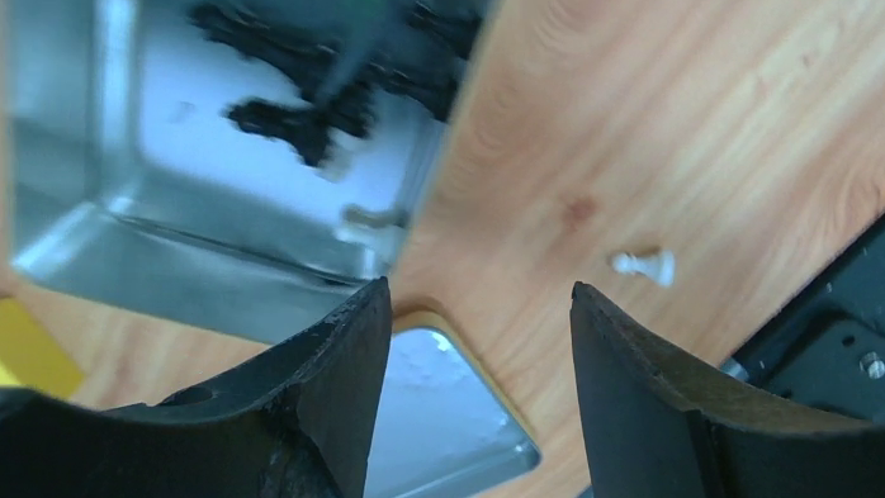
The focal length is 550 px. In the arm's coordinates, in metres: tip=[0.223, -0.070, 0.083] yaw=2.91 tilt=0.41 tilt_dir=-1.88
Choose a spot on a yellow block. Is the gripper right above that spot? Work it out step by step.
Yellow block: pixel (0, 351)
Spot straight below the gripper: (476, 181)
Gap right in the image ≈ -0.190 m
Gap up in the image ≈ -0.062 m
Image right, in the arm's axes = (cos(yaw), sin(yaw)) = (cos(2.91), sin(2.91)) = (-0.973, 0.230)
Image up, in the arm's axes = (-sin(yaw), cos(yaw)) = (-0.230, -0.973)
Move = gap right × image right + gap up × image up = -0.190 × (-0.973, 0.230) + (-0.062) × (-0.230, -0.973) = (0.199, 0.017) m
Target = tip + move = (0.223, -0.070) + (0.199, 0.017) = (0.422, -0.053) m
Length of the move = √(0.199² + 0.017²) = 0.200 m
Lined up (within 0.02 m)? 0.200 ≥ 0.02, so no
